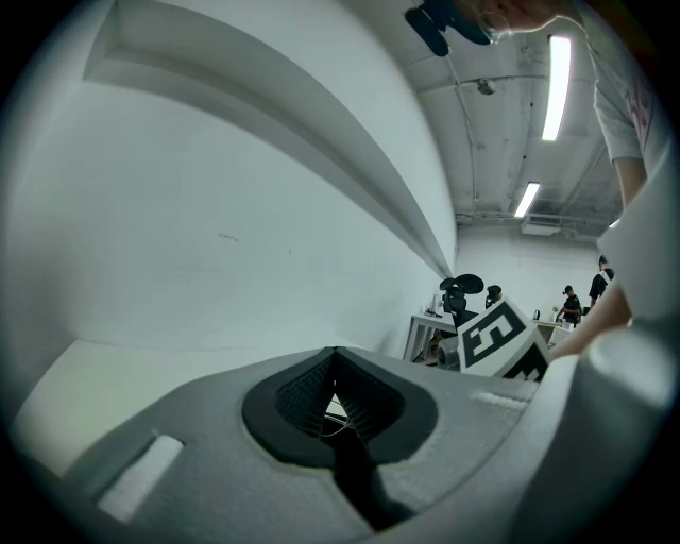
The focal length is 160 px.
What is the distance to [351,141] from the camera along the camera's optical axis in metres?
0.485

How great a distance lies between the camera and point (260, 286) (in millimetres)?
401

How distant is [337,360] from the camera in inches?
3.85

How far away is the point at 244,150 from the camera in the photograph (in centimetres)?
32.1

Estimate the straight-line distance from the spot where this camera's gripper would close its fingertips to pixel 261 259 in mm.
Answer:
368

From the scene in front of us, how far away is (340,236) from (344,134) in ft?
1.228

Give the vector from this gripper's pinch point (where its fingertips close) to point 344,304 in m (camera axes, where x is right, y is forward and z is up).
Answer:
(0.013, 0.562, -0.091)

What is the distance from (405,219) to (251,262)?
103.6 centimetres

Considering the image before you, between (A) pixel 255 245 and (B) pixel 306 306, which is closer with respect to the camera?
(A) pixel 255 245

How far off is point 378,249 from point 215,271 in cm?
74.0

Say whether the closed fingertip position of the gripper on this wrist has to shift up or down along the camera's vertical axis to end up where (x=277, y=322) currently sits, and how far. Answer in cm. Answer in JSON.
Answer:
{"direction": "down", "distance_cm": 10.1}

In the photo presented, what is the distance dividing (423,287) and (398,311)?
2.455ft

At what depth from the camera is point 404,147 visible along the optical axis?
0.663 metres

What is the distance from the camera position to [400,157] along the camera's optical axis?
24.38 inches

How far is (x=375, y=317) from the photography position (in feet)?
2.936

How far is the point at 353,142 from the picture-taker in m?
0.489

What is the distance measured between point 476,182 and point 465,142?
1006 mm

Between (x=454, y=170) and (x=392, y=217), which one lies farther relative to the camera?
(x=454, y=170)

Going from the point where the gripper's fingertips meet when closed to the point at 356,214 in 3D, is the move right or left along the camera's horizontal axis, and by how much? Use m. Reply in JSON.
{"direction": "right", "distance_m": 0.065}

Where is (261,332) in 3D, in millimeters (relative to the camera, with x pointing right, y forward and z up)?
(-219, 409, -174)

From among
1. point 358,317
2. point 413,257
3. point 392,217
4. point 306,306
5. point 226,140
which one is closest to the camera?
point 226,140

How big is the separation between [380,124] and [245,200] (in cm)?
57.7

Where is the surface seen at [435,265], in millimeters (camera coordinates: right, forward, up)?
(1429, 2197, 82)

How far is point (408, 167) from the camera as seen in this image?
0.700 metres

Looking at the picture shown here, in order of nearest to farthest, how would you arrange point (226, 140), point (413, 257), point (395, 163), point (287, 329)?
1. point (226, 140)
2. point (287, 329)
3. point (395, 163)
4. point (413, 257)

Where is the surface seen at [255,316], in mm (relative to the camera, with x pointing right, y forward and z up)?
(-227, 394, -123)

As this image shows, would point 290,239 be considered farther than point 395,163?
No
